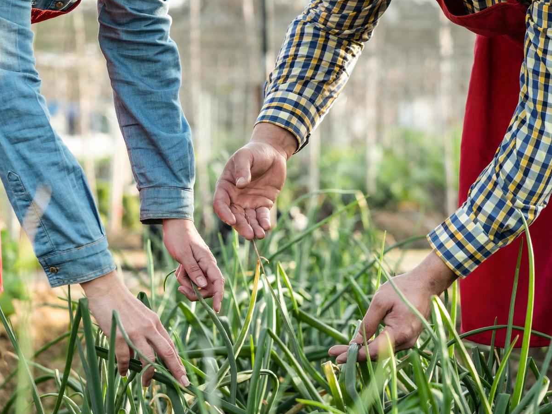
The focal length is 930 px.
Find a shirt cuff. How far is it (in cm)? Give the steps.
Position in the image: (78, 263)
Opposite edges: (45, 272), (111, 255)
Apparent size = √((111 - 45)² + (272 - 255)²) = 68 px
True size ≈ 10.5 cm
Distance = focal length × true size / apparent size = 930 × 10.5 / 68 = 143.6 cm
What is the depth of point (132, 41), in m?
1.691
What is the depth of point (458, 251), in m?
1.568
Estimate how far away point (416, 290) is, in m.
1.558
